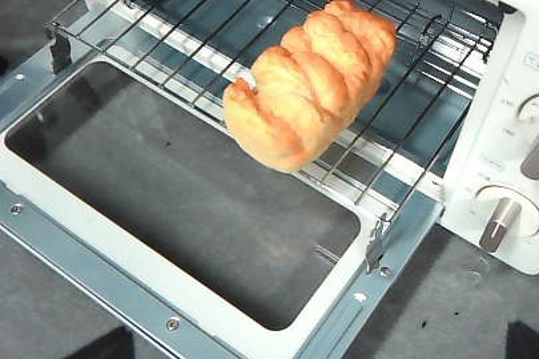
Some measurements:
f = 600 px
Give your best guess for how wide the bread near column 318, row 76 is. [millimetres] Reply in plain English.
The estimated width of the bread near column 318, row 76 is 56 millimetres.

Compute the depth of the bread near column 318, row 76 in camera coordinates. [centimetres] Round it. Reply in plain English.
The bread near column 318, row 76 lies at roughly 30 centimetres from the camera.

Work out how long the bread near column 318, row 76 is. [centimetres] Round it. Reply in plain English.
At full length, the bread near column 318, row 76 measures close to 10 centimetres.

